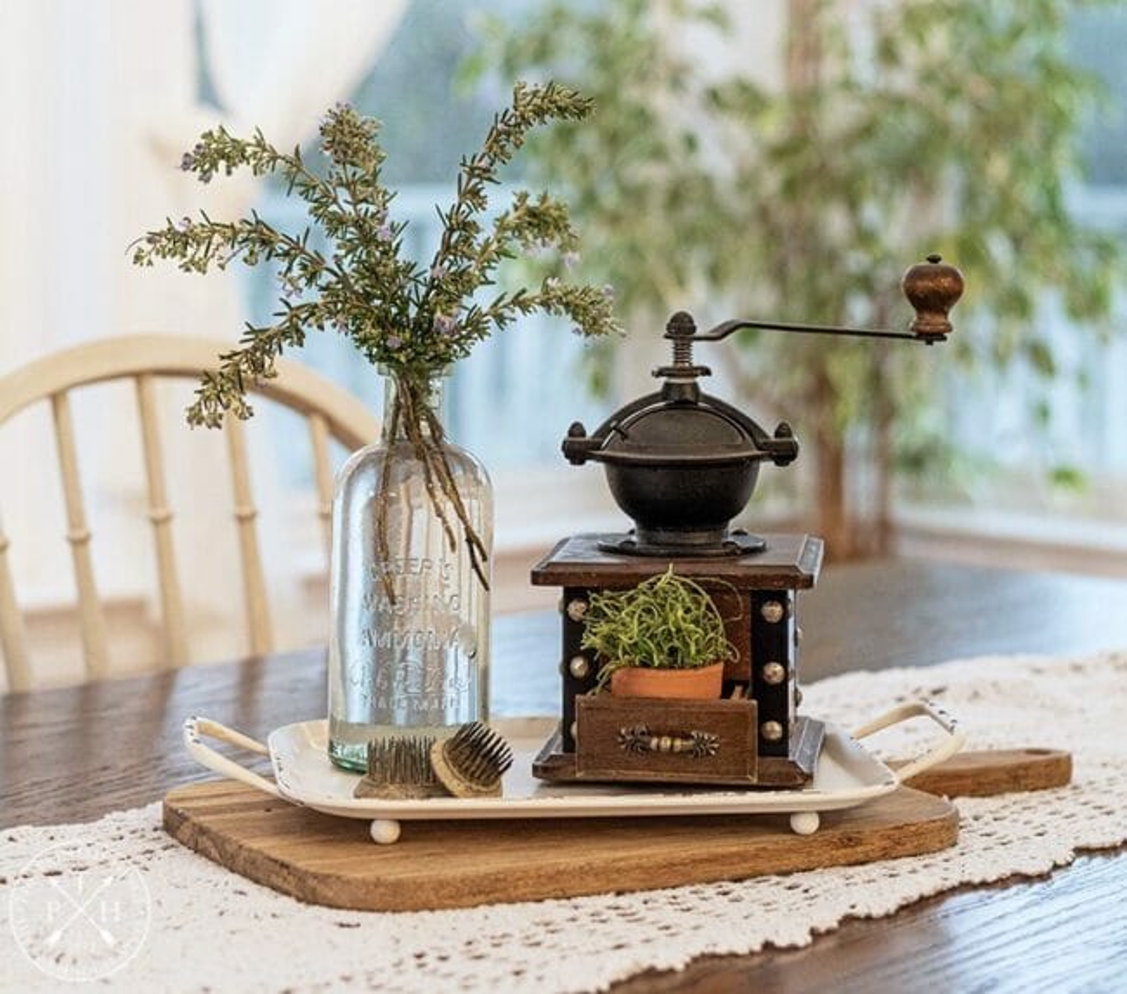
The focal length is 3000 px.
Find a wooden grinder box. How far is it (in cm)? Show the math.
Pixel: (689, 725)
Opposite edges: (560, 705), (796, 649)
Apparent span = √((796 - 560)² + (705 - 649)²) = 243 px
Physical span ≈ 14.2 cm
Depth = focal length · physical span / apparent span = 3000 · 14.2 / 243 = 175.3 cm
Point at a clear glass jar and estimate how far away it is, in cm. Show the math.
Pixel: (406, 595)
Opposite edges: (361, 769), (434, 380)
Apparent span = √((434 - 361)² + (769 - 380)²) = 396 px
Physical span ≈ 23.4 cm
Depth = focal length · physical span / apparent span = 3000 · 23.4 / 396 = 177.3 cm
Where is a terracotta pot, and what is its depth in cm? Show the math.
Pixel: (668, 682)
Opposite edges: (611, 684), (722, 682)
Apparent span = √((722 - 611)² + (684 - 682)²) = 111 px
Physical span ≈ 6.4 cm
Depth = focal length · physical span / apparent span = 3000 · 6.4 / 111 = 173.0 cm
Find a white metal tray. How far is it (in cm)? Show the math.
Pixel: (564, 800)
Opposite edges: (195, 758), (959, 748)
Apparent span = √((959 - 195)² + (758 - 748)²) = 764 px
Physical span ≈ 44.5 cm
Depth = focal length · physical span / apparent span = 3000 · 44.5 / 764 = 174.7 cm
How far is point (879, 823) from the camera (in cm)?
174.3
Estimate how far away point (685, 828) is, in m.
1.731
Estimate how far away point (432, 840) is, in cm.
170.3
